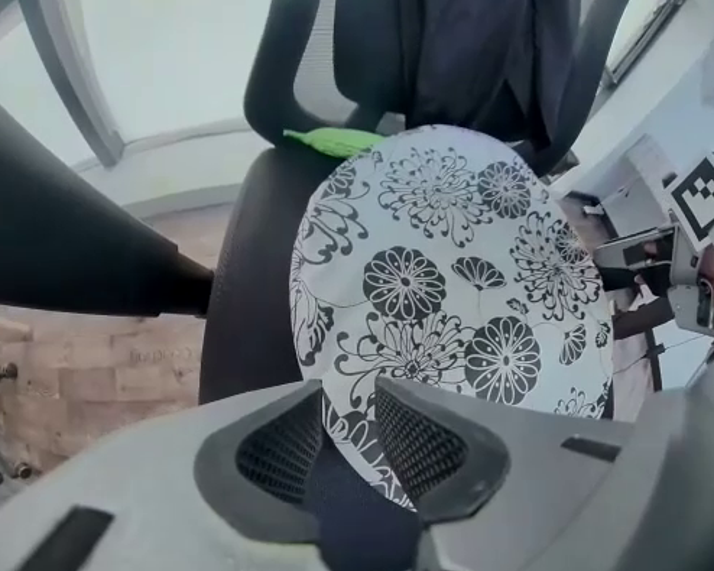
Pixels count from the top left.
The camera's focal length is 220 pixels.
The z-distance from the camera to the surface at (234, 347) is 12.7 cm.
The z-distance from the camera to the surface at (406, 229) is 19.4 cm.
The z-distance from the camera to the surface at (508, 351) is 17.5 cm.
The z-distance from the camera to the surface at (438, 232) is 20.4 cm.
